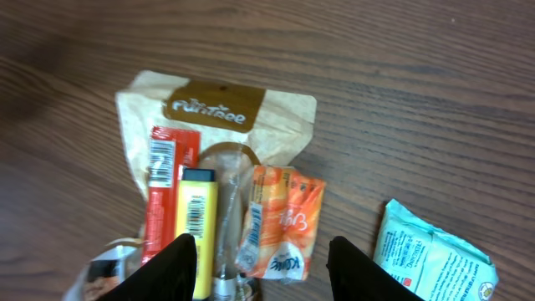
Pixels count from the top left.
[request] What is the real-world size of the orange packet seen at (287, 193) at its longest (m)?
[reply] 0.074 meters
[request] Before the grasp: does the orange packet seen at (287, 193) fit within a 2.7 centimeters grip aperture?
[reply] no
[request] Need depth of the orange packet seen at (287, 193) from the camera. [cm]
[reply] 18.1 centimeters
